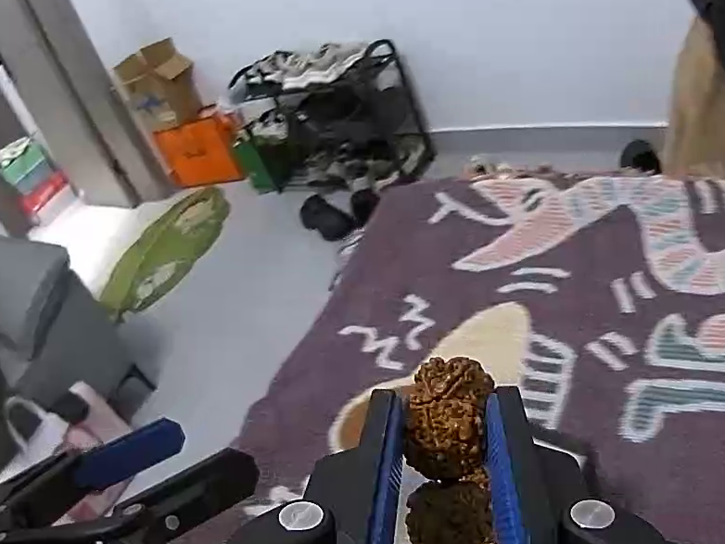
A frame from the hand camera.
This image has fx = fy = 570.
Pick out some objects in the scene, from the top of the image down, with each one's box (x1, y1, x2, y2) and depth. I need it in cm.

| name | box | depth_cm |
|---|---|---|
| brown cardboard box | [113, 39, 202, 132] | 215.4 |
| black shoe rack | [230, 39, 436, 192] | 183.4 |
| orange box | [154, 112, 244, 186] | 237.9 |
| green floor mat | [99, 187, 230, 319] | 219.4 |

